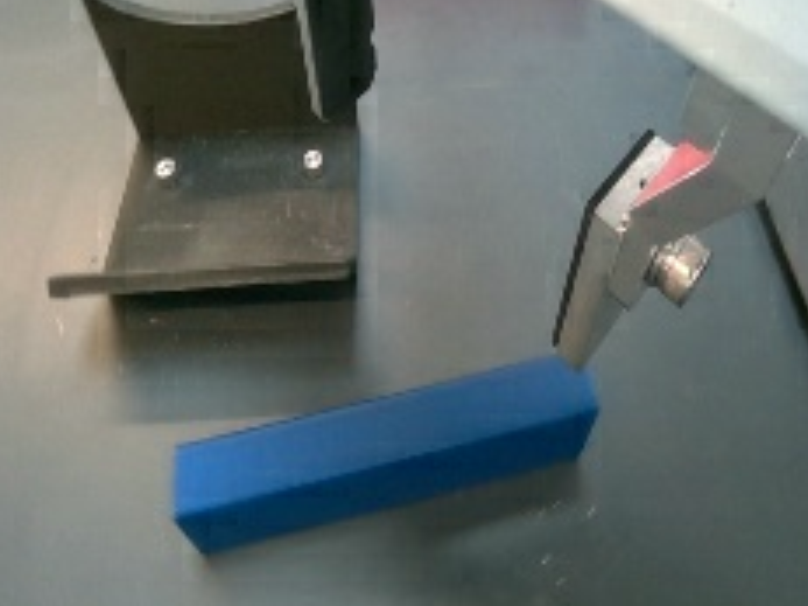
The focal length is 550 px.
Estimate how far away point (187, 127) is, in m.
0.29
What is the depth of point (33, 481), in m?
0.22
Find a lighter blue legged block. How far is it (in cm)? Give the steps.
Pixel: (260, 485)
Endpoints: (176, 503), (597, 401)
Size in the image = √((597 − 176)² + (503 − 401)²) = 433 px
Actual size ≈ 14.8 cm
Distance from the camera = focal length × actual size ÷ size in the image = 550 × 14.8 ÷ 433 = 18.8 cm
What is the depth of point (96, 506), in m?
0.21
